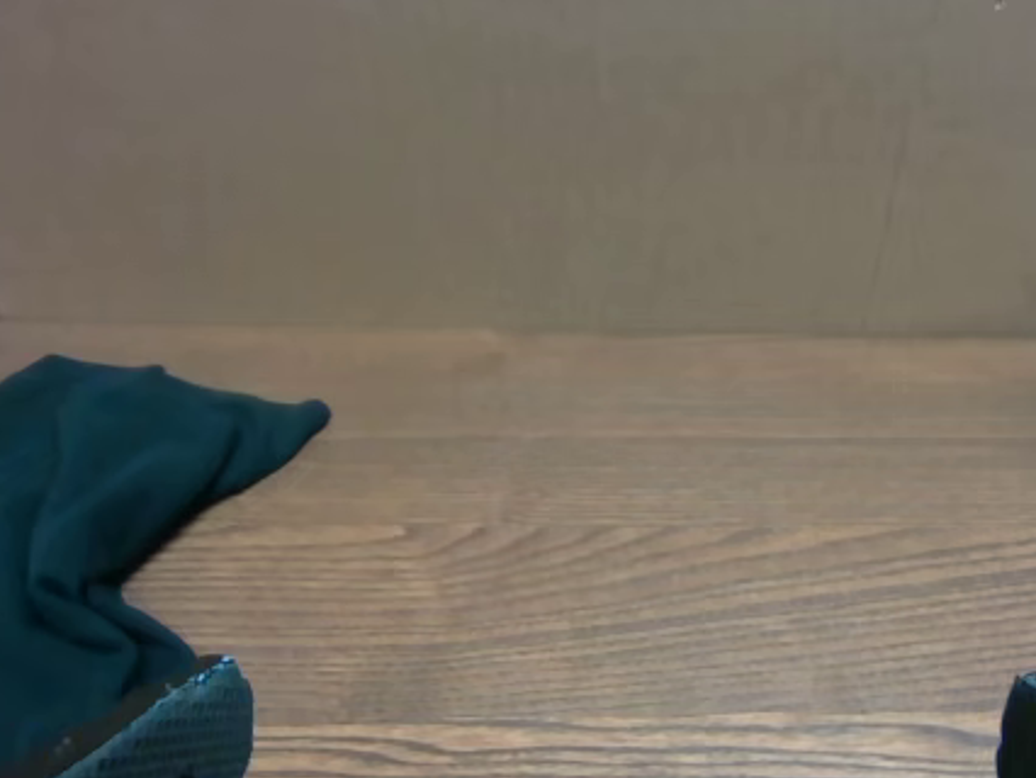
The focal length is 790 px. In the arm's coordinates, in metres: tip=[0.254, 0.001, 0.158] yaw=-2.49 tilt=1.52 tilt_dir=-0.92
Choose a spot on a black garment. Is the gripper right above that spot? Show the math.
Black garment: pixel (13, 519)
Going straight down, the gripper lands: below the image
Gap right in the image ~ -0.266 m
Gap up in the image ~ 0.213 m
Image right, in the arm's axes = (cos(yaw), sin(yaw)) = (cos(-2.49), sin(-2.49)) = (-0.795, -0.606)
Image up, in the arm's axes = (-sin(yaw), cos(yaw)) = (0.606, -0.795)
Move = gap right * image right + gap up * image up = -0.266 * (-0.795, -0.606) + 0.213 * (0.606, -0.795) = (0.341, -0.008) m
Target = tip + move = (0.254, 0.001) + (0.341, -0.008) = (0.595, -0.007) m
Distance to move = sqrt(0.341**2 + (-0.008)**2) = 0.341 m
Lined up (within 0.02 m)? 0.341 >= 0.02, so no
